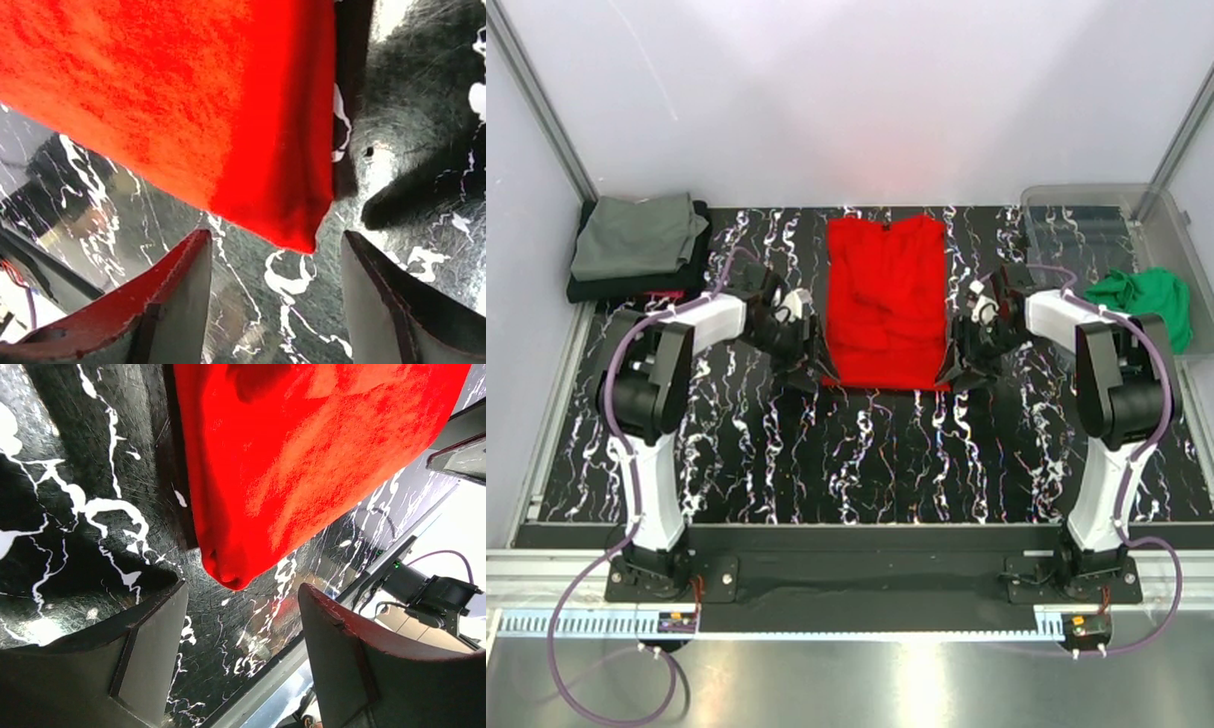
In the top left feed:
jaw tip to the red t-shirt seen at x=124, y=32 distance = 7.3 cm
